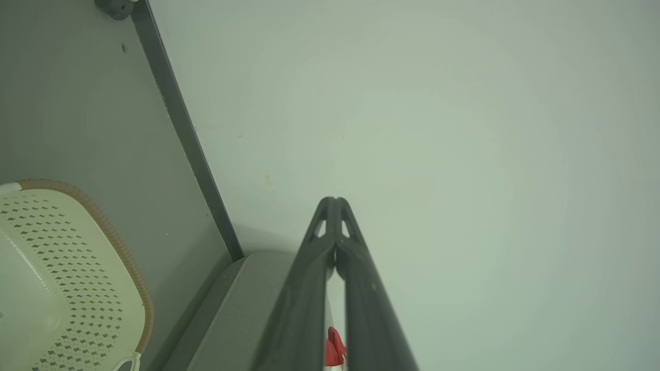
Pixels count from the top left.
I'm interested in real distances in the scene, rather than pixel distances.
Query: dist pixel [521, 209] to pixel [373, 133]? Roughly is fine.
Result: approx. 425 mm
Query: Where in the image can you see the basket?
Result: [61, 288]
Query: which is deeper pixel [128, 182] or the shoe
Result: The camera can't see the shoe from here.
